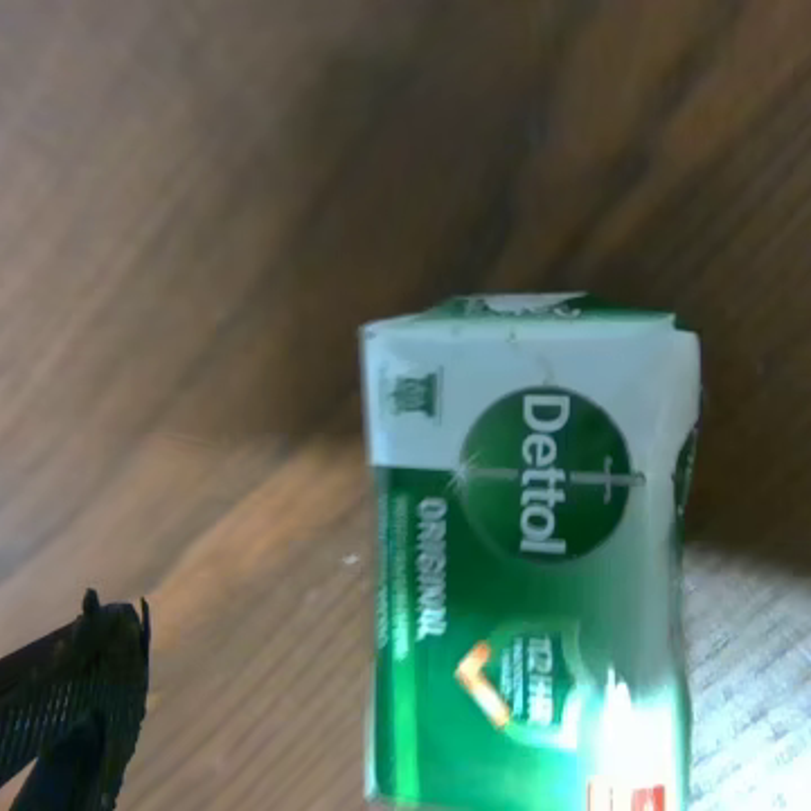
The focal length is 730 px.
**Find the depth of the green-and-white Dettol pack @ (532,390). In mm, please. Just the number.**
115

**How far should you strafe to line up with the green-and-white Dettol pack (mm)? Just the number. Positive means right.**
5

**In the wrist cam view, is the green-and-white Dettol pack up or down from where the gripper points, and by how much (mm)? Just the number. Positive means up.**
25

